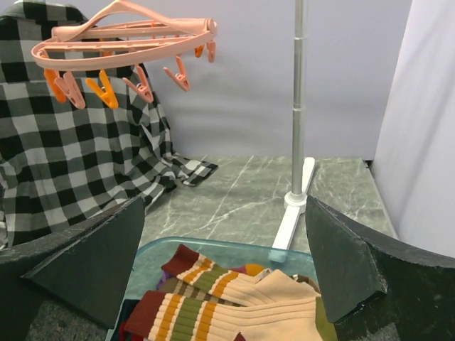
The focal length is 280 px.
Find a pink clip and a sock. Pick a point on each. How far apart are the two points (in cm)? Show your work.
Pink clip: pixel (143, 89), depth ≈ 43.8 cm
Sock: pixel (163, 316), depth ≈ 42.8 cm
Gap in the image plane ≈ 35.5 cm
Depth gap = 43.8 − 42.8 = 1.0 cm
Straight-line distance = √(gap in the image plane² + depth gap²) = √(35.5² + 1.0²) = 35.5 cm
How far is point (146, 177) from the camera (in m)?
0.826
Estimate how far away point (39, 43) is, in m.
0.516
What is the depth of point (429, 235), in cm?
50.7
